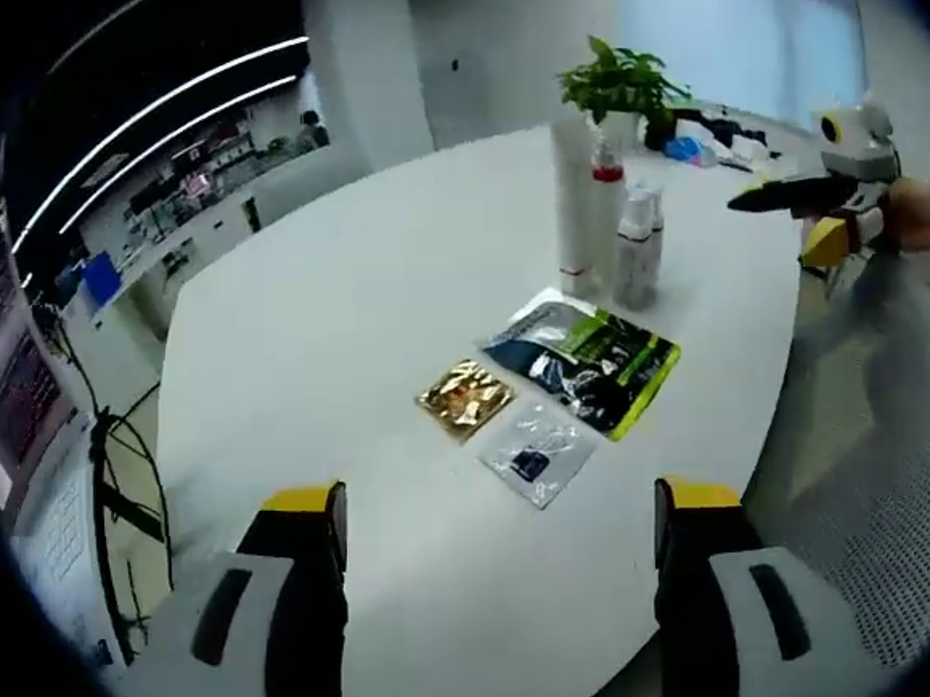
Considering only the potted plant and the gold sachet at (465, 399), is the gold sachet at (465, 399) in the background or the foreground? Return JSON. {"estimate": "the foreground"}
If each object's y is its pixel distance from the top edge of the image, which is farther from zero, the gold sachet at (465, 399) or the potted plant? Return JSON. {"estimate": "the gold sachet"}
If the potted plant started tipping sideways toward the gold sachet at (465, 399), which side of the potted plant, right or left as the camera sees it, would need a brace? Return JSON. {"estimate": "left"}
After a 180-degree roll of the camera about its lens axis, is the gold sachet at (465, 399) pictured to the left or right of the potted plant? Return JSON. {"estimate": "right"}
